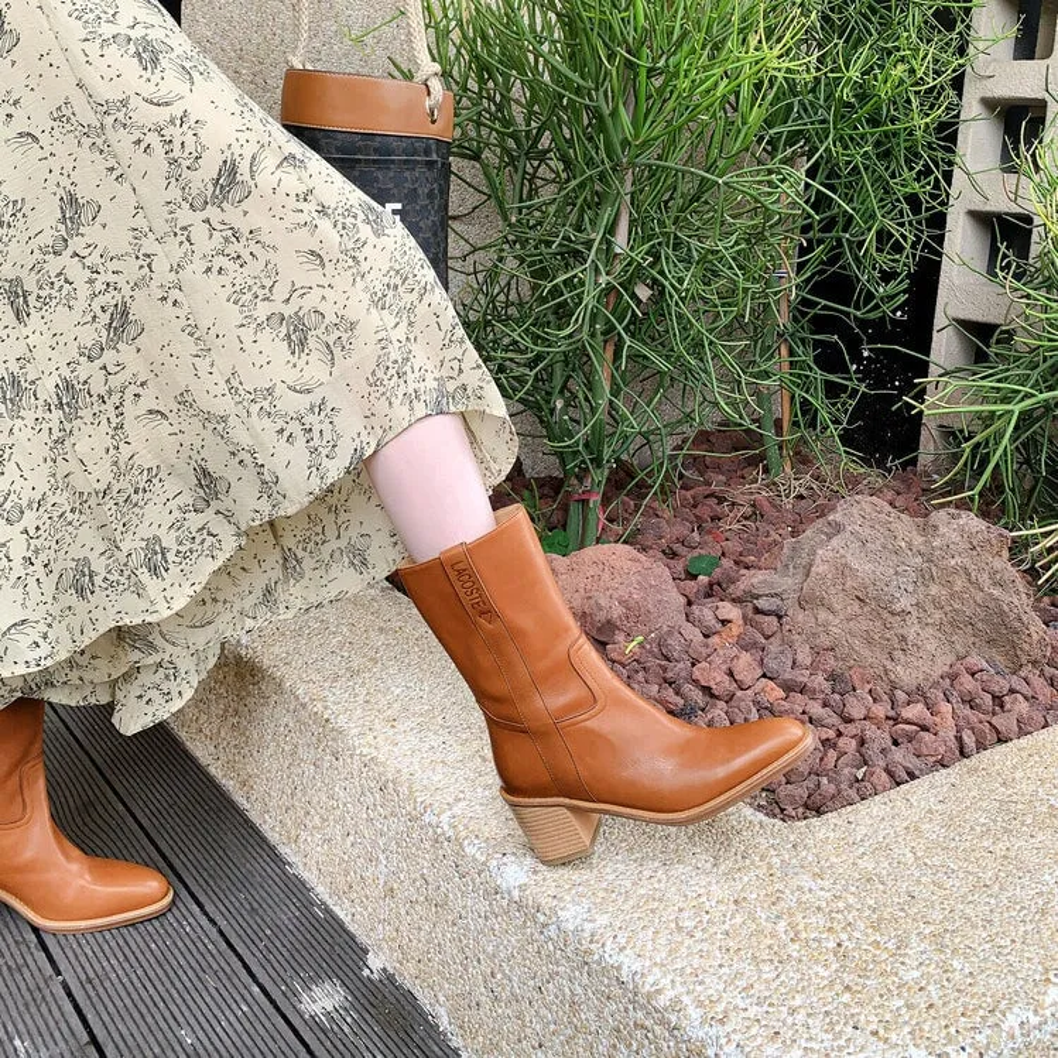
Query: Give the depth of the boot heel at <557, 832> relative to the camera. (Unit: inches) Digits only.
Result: 62.0
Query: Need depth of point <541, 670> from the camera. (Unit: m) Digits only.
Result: 1.558
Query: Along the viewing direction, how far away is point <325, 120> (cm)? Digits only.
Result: 201.0
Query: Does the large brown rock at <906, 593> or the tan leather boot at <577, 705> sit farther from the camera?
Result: large brown rock
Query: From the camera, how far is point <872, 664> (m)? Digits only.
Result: 1.951
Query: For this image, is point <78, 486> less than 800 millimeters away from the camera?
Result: Nope.
